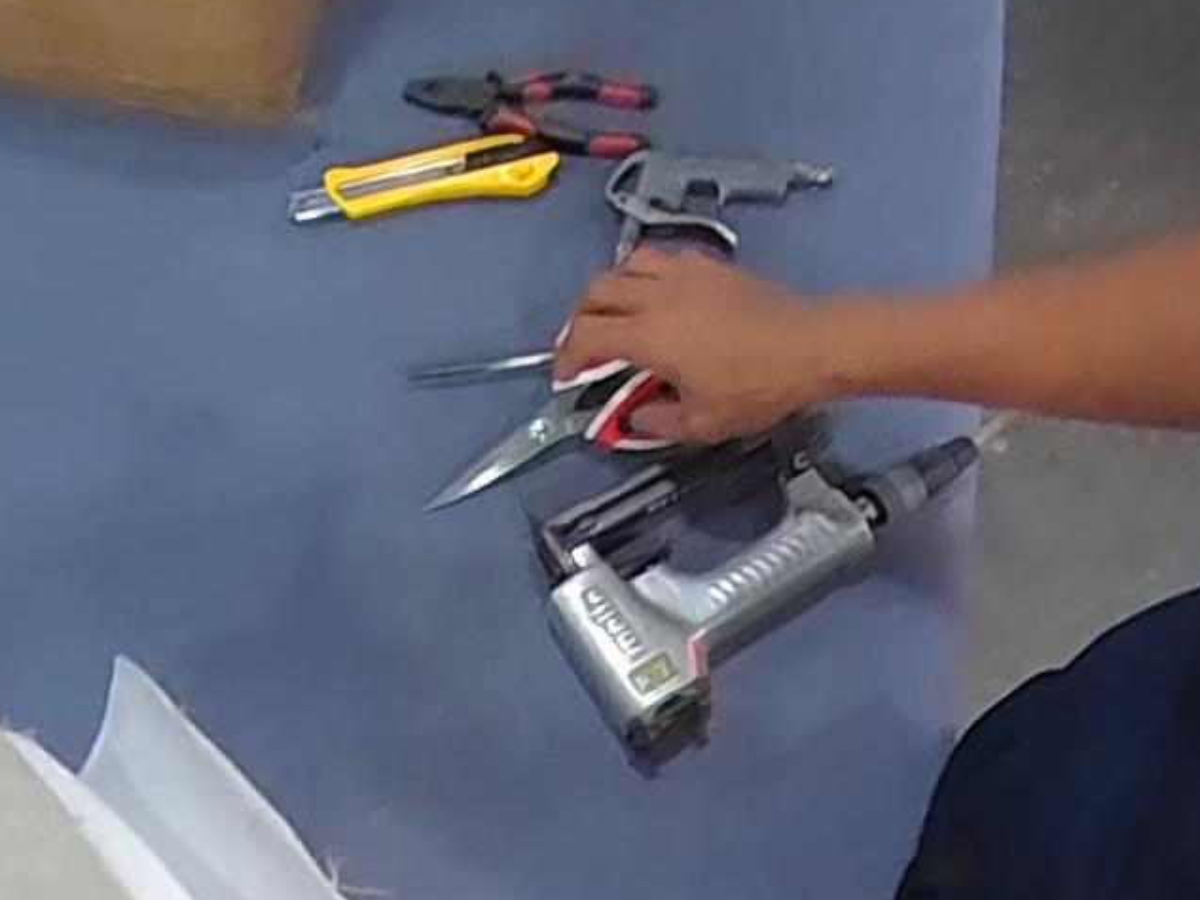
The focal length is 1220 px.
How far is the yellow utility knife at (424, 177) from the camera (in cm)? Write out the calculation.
Edge pixels: (291, 194), (560, 158)
Real size parallel to the image plane ≈ 16.2 cm
Size in the image = √((560 − 291)² + (194 − 158)²) = 271 px
Distance from the camera = focal length × real size / size in the image = 1220 × 16.2 / 271 = 72.9 cm
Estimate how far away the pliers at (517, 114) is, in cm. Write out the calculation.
Edge pixels: (403, 97), (650, 141)
Real size parallel to the image plane ≈ 15.4 cm
Size in the image = √((650 − 403)² + (141 − 97)²) = 251 px
Distance from the camera = focal length × real size / size in the image = 1220 × 15.4 / 251 = 74.9 cm
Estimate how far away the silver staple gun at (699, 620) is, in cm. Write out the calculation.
Edge pixels: (994, 421), (649, 774)
Real size parallel to the image plane ≈ 26.6 cm
Size in the image = √((994 − 649)² + (774 − 421)²) = 494 px
Distance from the camera = focal length × real size / size in the image = 1220 × 26.6 / 494 = 65.7 cm
